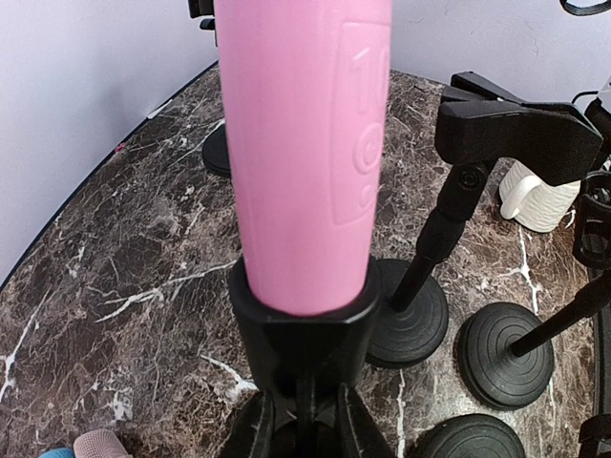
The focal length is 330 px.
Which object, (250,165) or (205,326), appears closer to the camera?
(250,165)

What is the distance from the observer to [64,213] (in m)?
0.372

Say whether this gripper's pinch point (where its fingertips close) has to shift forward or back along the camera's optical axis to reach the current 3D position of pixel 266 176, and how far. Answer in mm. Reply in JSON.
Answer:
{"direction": "back", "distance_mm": 30}

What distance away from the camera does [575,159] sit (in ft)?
0.338

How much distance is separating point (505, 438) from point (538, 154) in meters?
0.237

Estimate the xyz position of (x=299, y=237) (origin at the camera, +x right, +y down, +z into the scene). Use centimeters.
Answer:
(0.0, 0.1, 6.7)

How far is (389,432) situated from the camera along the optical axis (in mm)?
230

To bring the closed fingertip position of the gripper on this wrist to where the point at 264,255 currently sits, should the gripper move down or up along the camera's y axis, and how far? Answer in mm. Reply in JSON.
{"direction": "up", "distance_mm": 48}

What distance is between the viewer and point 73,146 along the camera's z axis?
392 millimetres

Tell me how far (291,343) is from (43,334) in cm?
34.8

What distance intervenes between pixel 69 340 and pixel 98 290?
6.5cm

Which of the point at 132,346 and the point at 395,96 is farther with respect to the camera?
the point at 395,96

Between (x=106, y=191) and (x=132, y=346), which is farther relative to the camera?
(x=106, y=191)

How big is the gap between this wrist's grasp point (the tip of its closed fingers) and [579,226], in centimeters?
17.1

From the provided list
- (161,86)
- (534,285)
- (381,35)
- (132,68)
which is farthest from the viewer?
(161,86)

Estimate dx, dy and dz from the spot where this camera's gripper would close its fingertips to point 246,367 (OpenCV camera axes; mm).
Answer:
(-47, 66, 175)

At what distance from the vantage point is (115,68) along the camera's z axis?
41.6 centimetres

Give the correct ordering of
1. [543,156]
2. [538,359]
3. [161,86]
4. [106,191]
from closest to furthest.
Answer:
[543,156] → [538,359] → [106,191] → [161,86]

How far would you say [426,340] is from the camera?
0.867 ft

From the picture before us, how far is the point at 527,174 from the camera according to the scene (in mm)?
320

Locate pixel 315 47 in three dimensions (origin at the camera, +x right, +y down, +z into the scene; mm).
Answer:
(3, -30, 48)

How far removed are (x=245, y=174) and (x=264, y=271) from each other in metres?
0.023

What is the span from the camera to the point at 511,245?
34.1 cm

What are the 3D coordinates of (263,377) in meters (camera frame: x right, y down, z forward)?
(-0.010, 0.044, 0.091)

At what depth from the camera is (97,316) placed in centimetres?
28.9

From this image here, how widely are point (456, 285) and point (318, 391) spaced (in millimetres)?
280
